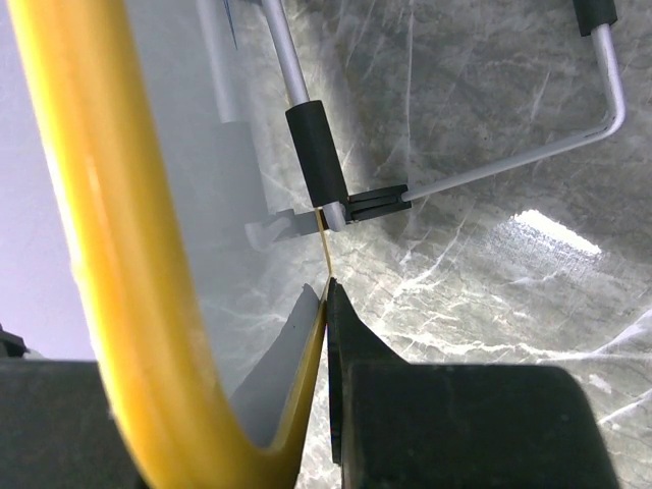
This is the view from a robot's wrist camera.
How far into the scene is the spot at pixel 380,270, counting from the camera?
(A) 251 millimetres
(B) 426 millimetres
A
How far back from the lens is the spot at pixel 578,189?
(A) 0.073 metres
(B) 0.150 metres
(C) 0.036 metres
B
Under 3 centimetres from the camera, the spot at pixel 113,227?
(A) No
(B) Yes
A
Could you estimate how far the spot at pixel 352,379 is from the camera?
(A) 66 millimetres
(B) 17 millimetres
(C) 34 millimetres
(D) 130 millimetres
C
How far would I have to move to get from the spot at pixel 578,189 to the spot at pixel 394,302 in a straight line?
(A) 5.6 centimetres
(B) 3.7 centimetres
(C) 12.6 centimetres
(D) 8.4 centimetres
C
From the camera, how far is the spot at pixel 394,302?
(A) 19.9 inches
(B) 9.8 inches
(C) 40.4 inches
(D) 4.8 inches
B
